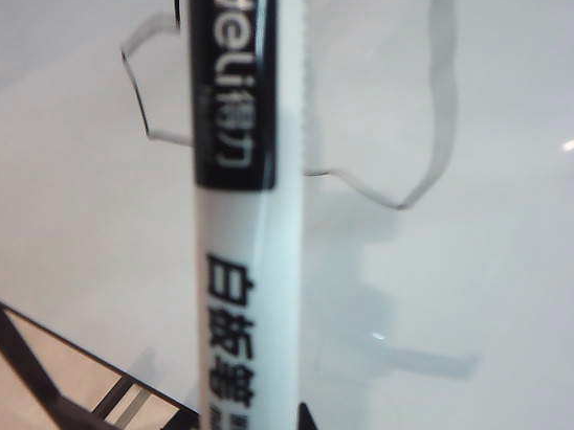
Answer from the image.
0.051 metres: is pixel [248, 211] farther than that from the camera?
Yes
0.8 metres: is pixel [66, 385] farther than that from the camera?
Yes
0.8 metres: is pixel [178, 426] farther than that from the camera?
No
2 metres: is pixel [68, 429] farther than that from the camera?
No
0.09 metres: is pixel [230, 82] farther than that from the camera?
No
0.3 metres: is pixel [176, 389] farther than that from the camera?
Yes
